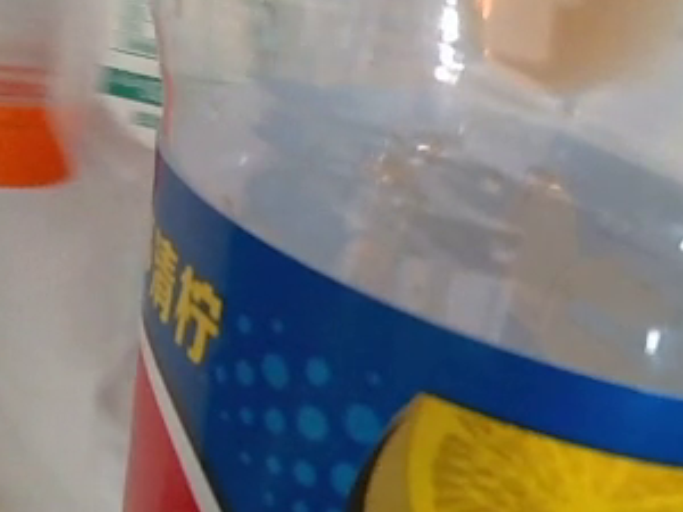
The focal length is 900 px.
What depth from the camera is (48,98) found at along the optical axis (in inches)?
6.68

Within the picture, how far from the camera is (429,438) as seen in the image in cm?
4.6

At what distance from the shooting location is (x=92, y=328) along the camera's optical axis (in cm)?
21.4

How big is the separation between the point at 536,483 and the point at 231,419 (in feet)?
0.06

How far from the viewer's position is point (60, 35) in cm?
16.4

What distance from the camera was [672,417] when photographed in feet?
0.15

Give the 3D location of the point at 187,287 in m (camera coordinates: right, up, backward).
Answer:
(-0.009, -0.002, -0.054)

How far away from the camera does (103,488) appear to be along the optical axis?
0.22 m

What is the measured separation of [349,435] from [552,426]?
0.42 inches

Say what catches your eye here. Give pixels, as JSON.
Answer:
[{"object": "clear plastic bottle", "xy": [520, 401]}]

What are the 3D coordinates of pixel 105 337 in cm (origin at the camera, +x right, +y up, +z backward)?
(-5.6, -2.0, -21.4)

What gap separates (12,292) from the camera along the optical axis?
21.9 cm

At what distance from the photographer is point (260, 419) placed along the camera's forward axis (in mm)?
50
